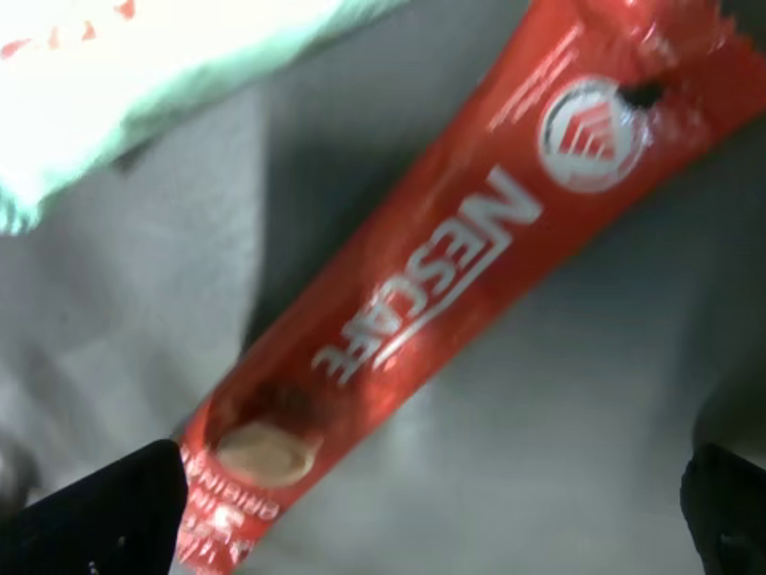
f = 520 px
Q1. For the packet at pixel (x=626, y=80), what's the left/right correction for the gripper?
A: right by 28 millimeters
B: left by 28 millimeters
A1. A

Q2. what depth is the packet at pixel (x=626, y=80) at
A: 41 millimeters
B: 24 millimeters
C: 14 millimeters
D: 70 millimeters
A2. D

